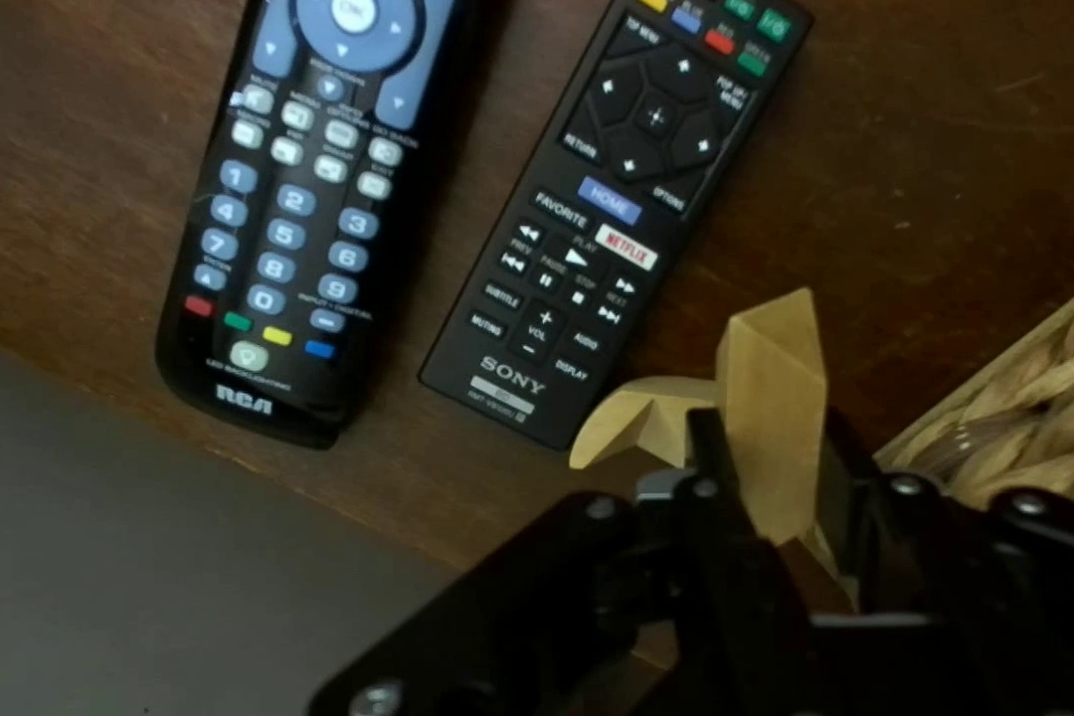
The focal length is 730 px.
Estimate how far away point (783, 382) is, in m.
0.157
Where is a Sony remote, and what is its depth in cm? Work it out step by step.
Pixel: (602, 219)
Endpoints: (535, 152), (685, 238)
Size in pixels = √((685 − 535)² + (238 − 152)²) = 173 px
Actual size ≈ 4.3 cm
Depth = focal length × actual size ÷ size in pixels = 730 × 4.3 ÷ 173 = 18.1 cm
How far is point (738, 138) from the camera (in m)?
0.180
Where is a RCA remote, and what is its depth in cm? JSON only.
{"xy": [294, 219], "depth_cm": 17.2}
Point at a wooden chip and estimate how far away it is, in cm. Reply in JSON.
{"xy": [770, 398], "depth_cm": 15.8}
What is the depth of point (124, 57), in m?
0.183
